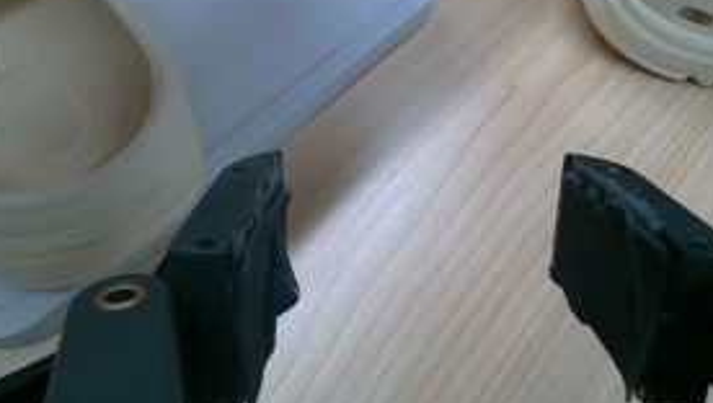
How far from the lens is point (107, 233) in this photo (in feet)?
0.511

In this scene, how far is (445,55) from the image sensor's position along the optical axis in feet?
0.854

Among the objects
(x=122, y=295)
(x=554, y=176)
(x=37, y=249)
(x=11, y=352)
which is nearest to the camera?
(x=122, y=295)

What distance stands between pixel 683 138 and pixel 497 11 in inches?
4.21

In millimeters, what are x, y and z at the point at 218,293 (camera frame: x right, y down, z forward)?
(-18, 12, 74)

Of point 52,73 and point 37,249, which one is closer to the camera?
point 37,249

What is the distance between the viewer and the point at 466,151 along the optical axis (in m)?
0.237

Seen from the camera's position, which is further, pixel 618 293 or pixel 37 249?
pixel 37 249

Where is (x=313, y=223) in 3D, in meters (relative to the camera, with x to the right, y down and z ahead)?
(-0.016, 0.008, 0.213)

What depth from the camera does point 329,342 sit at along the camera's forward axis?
0.635 feet

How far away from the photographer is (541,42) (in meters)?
0.272

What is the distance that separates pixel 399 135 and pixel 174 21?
0.107 meters

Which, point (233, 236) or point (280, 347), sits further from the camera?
point (280, 347)

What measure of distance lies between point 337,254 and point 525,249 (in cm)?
7.4

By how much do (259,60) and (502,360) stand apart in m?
0.151

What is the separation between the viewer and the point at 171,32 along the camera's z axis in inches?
9.25

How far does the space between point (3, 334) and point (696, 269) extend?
18.4 centimetres

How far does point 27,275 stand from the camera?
163mm

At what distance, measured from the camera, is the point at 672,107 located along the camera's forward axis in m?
0.263

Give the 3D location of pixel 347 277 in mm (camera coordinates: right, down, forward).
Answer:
(-3, 28, 205)

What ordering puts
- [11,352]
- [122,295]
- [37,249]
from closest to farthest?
[122,295] → [37,249] → [11,352]

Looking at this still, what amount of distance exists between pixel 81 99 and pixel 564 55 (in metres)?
0.213

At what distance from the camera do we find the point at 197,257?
73 millimetres
